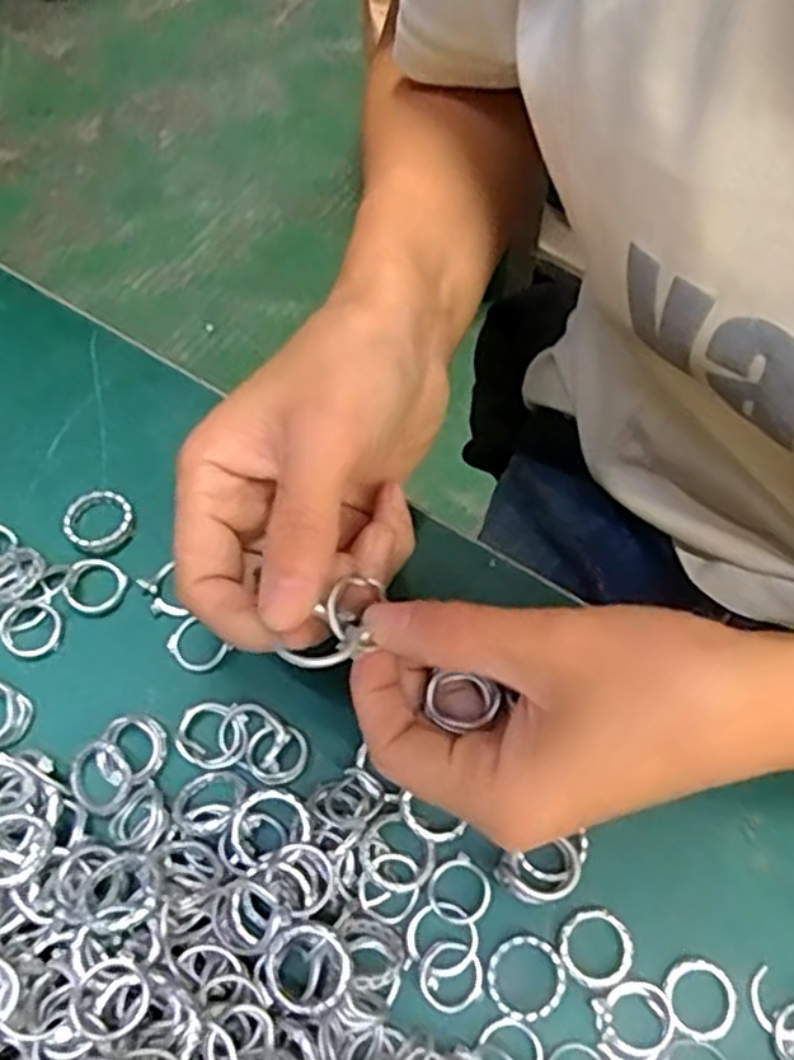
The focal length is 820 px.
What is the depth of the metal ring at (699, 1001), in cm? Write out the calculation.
Edge pixels: (699, 959), (699, 1042)
Actual span: about 2.6 cm
Apparent span = 1042 - 959 = 83 px
Depth = focal length * actual span / apparent span = 820 * 2.6 / 83 = 25.7 cm
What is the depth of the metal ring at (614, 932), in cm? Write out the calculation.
Edge pixels: (595, 908), (595, 992)
Actual span: about 2.6 cm
Apparent span = 992 - 908 = 84 px
Depth = focal length * actual span / apparent span = 820 * 2.6 / 84 = 25.4 cm
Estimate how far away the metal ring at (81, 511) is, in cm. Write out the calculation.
Edge pixels: (61, 524), (135, 524)
Actual span: about 2.7 cm
Apparent span = 135 - 61 = 74 px
Depth = focal length * actual span / apparent span = 820 * 2.7 / 74 = 29.9 cm
